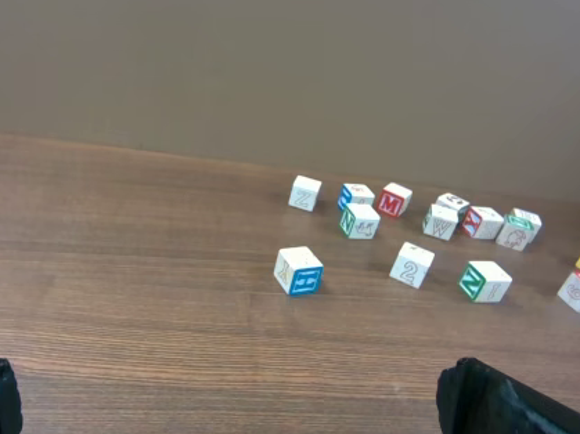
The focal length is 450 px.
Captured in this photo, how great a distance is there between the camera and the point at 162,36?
0.530 m

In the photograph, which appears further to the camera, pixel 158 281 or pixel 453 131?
pixel 453 131

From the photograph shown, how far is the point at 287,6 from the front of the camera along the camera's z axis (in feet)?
1.768

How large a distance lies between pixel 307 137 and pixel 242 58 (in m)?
0.141

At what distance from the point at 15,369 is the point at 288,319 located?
20.4cm

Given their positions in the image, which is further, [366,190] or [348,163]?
[348,163]

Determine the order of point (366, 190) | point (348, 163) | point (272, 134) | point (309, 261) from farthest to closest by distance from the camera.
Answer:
1. point (348, 163)
2. point (272, 134)
3. point (366, 190)
4. point (309, 261)

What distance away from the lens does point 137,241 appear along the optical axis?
1.372 feet

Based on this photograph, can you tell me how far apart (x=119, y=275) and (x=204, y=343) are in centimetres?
10.1

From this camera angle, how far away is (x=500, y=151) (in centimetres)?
69.9

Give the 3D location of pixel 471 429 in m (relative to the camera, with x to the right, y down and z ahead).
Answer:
(0.035, 0.041, 0.091)

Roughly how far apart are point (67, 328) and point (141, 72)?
1.168 feet

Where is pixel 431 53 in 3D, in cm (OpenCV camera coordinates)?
(17.8, -21.0, 60.0)

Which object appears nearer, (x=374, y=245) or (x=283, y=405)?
(x=283, y=405)

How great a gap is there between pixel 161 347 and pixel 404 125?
0.474 m

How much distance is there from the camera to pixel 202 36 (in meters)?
0.538

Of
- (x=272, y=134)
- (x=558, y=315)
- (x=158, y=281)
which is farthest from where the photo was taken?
(x=272, y=134)

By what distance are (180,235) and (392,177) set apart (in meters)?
0.370

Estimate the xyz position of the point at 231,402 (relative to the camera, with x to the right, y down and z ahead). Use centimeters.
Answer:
(-3.8, 12.2, 29.0)

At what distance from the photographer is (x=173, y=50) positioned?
541 millimetres

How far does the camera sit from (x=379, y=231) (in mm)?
545

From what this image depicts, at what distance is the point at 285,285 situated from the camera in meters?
0.401

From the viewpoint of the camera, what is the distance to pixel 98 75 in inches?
21.22
